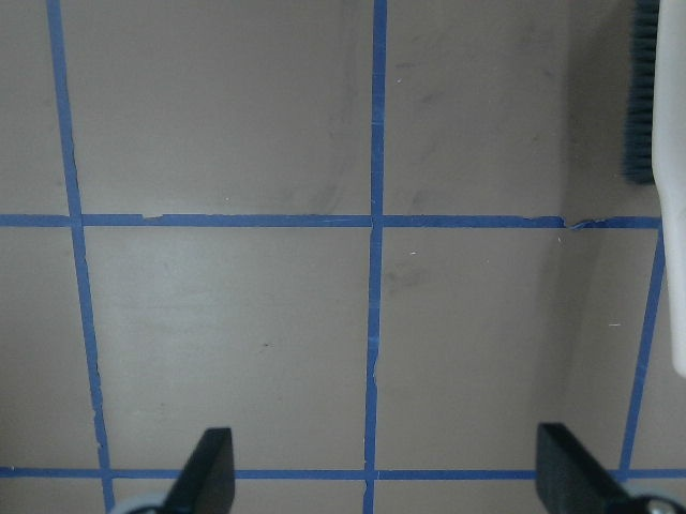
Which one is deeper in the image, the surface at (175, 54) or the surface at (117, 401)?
the surface at (117, 401)

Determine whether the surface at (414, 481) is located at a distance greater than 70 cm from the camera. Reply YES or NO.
NO

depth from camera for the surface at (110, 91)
38.2 cm

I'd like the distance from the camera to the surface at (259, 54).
37.6 cm

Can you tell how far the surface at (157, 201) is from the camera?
40.3 cm

